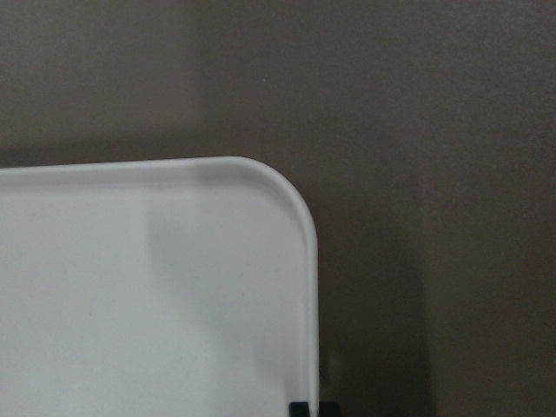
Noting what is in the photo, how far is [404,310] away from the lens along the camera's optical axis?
162 mm

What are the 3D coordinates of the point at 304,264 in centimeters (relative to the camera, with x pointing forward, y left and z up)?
(16.5, -1.0, -2.4)

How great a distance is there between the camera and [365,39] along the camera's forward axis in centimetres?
16.0

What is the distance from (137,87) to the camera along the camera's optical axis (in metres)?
0.195

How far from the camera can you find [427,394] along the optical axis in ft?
0.528

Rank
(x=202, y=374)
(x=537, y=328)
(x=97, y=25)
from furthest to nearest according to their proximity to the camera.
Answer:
(x=97, y=25), (x=202, y=374), (x=537, y=328)

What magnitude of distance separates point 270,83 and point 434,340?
0.412 feet

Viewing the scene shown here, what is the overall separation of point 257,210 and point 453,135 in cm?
8.3

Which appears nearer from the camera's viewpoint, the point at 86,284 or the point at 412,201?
the point at 412,201

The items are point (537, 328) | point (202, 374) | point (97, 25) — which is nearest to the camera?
point (537, 328)

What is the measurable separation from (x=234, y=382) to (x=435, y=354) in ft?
0.270

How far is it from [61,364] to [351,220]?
0.148m

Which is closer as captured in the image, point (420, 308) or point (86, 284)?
point (420, 308)

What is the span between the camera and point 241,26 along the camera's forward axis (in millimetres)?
177

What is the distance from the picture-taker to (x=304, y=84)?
16.9 cm

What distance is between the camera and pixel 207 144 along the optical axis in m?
0.185

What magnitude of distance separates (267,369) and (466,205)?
0.103 metres

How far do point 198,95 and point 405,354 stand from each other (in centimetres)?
14.3

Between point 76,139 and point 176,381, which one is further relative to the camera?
point 76,139

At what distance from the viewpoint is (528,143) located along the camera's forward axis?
14.5 cm

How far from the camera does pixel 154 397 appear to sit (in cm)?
17.4

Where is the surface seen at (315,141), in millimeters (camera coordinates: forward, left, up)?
(169, -15, 28)

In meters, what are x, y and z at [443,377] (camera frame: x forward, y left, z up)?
(0.159, -0.065, -0.067)
